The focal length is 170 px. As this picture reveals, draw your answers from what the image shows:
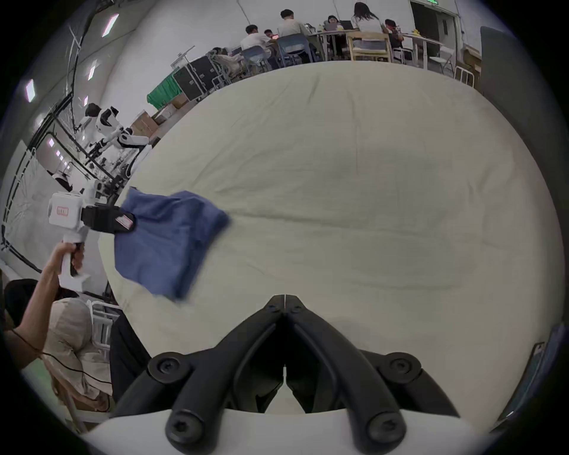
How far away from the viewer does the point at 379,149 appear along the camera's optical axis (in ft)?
0.802

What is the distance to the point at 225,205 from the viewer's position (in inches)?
11.38

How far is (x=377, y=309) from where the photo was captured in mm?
149

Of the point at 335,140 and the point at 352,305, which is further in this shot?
the point at 335,140

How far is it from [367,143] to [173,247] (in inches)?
16.14

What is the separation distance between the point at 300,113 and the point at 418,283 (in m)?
0.442

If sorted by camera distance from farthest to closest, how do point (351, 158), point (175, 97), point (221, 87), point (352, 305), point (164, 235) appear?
point (175, 97) → point (221, 87) → point (164, 235) → point (351, 158) → point (352, 305)

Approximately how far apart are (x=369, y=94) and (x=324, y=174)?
364 millimetres

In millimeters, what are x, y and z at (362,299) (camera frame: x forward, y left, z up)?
(158, -83, -77)

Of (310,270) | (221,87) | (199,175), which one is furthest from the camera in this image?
(221,87)

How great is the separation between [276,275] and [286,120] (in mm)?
370

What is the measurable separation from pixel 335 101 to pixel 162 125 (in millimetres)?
7331

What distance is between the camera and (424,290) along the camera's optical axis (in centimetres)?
13.8

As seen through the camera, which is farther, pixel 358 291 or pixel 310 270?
pixel 310 270

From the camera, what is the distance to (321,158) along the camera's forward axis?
10.70 inches

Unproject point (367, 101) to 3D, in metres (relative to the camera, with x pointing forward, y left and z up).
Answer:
(0.327, -0.219, 0.333)

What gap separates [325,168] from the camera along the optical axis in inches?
10.14

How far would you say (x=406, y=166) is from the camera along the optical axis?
21.3 centimetres

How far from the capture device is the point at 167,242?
29.4 centimetres

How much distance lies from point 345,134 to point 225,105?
26.39 inches

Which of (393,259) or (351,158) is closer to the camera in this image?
(393,259)

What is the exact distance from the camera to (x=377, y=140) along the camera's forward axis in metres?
0.255

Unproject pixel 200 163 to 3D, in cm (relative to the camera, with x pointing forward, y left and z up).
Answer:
(40.6, 23.1, 17.8)
